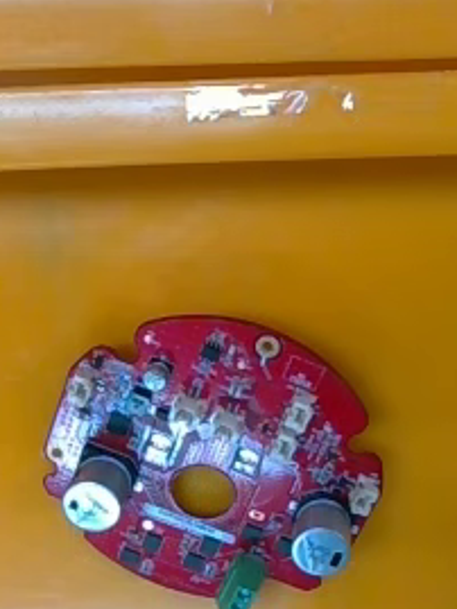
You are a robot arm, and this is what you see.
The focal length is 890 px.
Q1. Need depth of pixel <247, 395> from the camera. Measure in inches. A rough figure will do.
A1. 9 inches.

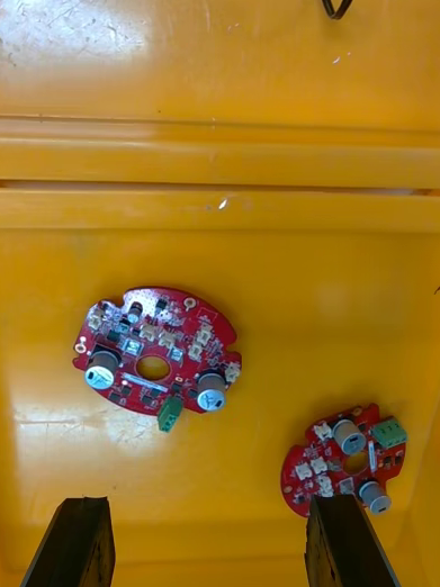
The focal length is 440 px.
Q2. Need depth of pixel <30, 191> from the camera. Measure in inches. A rough figure will do.
A2. 6 inches.

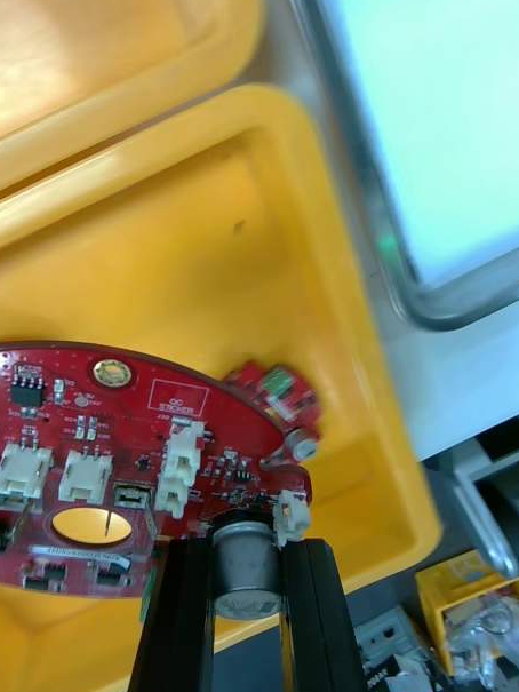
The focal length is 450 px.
Q3. Need depth of pixel <114, 97> from the camera. Measure in inches. A rough figure will do.
A3. 6 inches.

